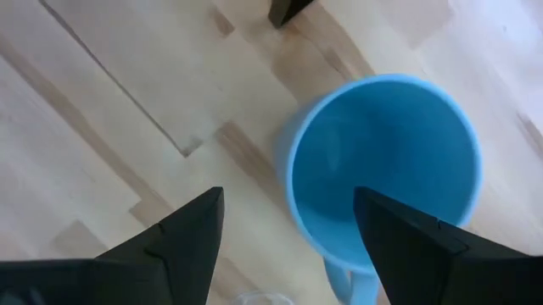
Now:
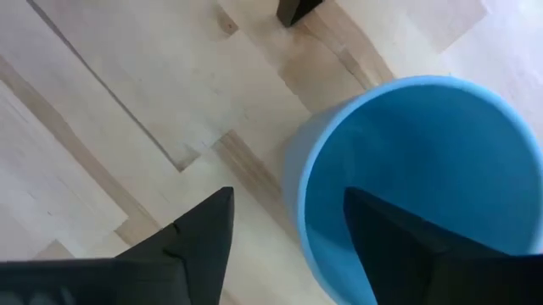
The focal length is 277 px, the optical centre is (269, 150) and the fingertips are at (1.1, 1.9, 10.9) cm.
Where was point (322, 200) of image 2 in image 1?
[310, 179]
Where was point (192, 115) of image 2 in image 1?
[195, 107]
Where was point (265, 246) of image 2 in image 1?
[260, 221]
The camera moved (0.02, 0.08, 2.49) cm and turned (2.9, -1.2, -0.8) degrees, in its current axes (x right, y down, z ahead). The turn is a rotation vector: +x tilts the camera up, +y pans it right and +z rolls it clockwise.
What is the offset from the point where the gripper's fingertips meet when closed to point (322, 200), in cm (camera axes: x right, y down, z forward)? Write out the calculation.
Same point in image 1: (310, 179)
Lens distortion: small
Without the rotation = (310, 179) rotated by (-2.9, 1.2, 0.8) degrees = (316, 194)
Parallax in x = 316 - 322 = -6 px, too small to triangulate
Estimated depth ≈ 17.9 cm
Right of the camera = (x - centre x) * depth / focal length = (322 - 269) * 17.9 / 277 = 3.4 cm
Down from the camera = (y - centre y) * depth / focal length = (200 - 150) * 17.9 / 277 = 3.2 cm
From the fingertips = (right, down, depth) - fingertips = (3.4, 3.2, 17.9) - (1.1, 1.9, 10.9) = (2.3, 1.3, 7.0) cm
Would closing now pinch that exact spot? no
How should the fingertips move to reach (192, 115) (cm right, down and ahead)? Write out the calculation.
Same point in image 1: (195, 107)
Lens distortion: small
Without the rotation = (195, 107) rotated by (-2.9, 1.2, 0.8) degrees = (202, 120)
Parallax in x = 202 - 192 = 10 px
Pixels from centre = 202 - 269 = -67 px
Depth = (focal length * move right - pixels from centre * move ahead) / parallax = (277 * 0.02 - (-67) * 2.49) / 10 = (5.54 - (-166.83)) / 10 = 172.37 / 10 = 17.2 cm
Right of the camera = (x - centre x) * depth / focal length = (192 - 269) * 17.2 / 277 = -4.8 cm
Down from the camera = (y - centre y) * depth / focal length = (115 - 150) * 17.2 / 277 = -2.2 cm
From the fingertips = (right, down, depth) - fingertips = (-4.8, -2.2, 17.2) - (1.1, 1.9, 10.9) = (-5.9, -4.1, 6.3) cm
Would closing now pinch that exact spot? no
